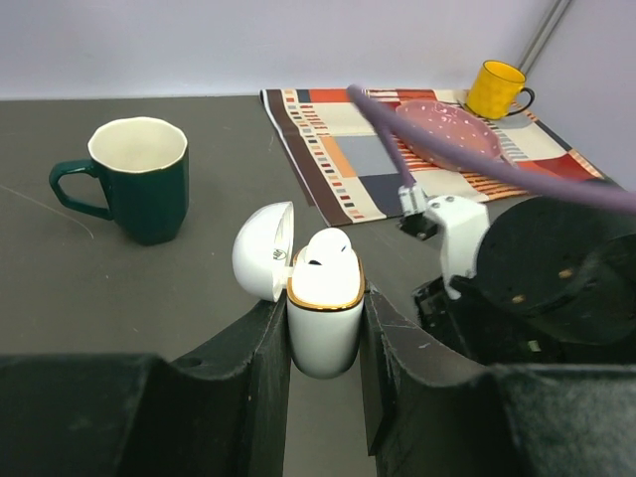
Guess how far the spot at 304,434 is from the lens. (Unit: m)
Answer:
Around 0.324m.
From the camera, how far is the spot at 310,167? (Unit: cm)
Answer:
Maybe 56.3cm.
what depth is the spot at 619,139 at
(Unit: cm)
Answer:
I'd say 76.7cm.
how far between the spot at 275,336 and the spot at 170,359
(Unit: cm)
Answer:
That's roughly 28.8cm.
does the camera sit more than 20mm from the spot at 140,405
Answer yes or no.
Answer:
Yes.
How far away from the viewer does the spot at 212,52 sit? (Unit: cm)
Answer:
61.5cm.
